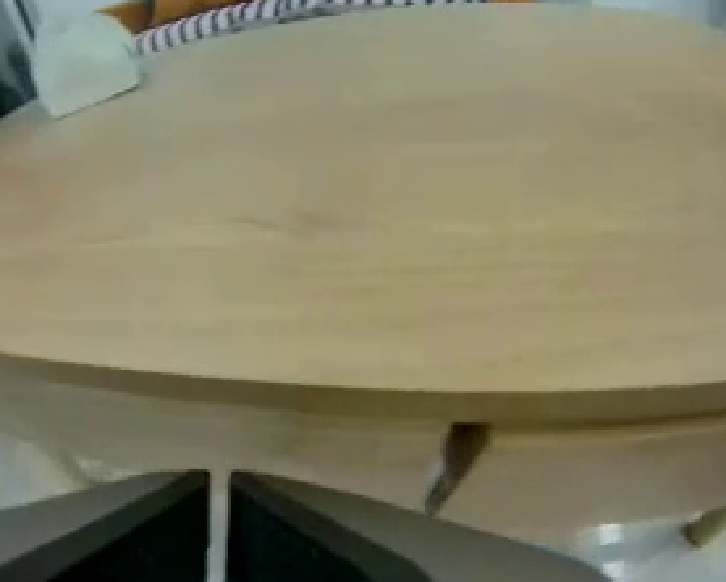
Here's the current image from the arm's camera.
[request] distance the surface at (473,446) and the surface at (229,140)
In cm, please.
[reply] 17.8cm
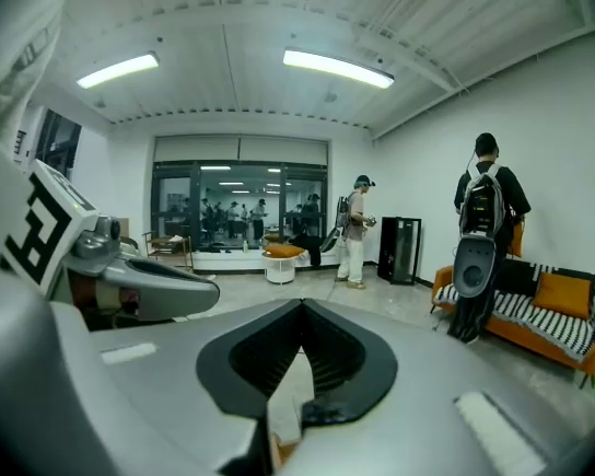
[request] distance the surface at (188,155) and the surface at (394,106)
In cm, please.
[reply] 364.2cm
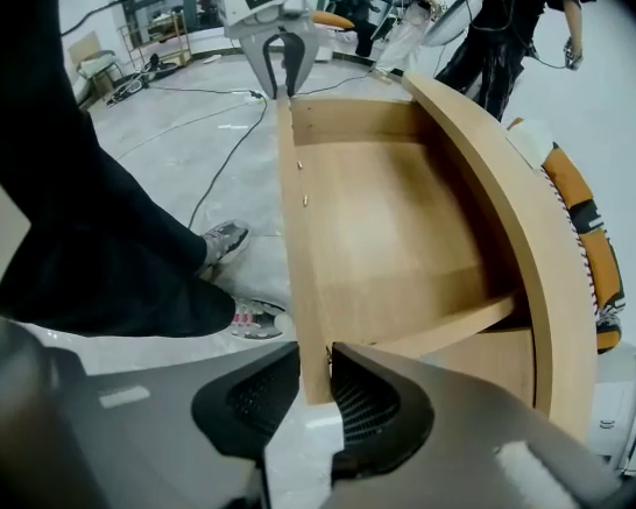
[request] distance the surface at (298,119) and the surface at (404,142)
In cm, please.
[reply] 19.2cm
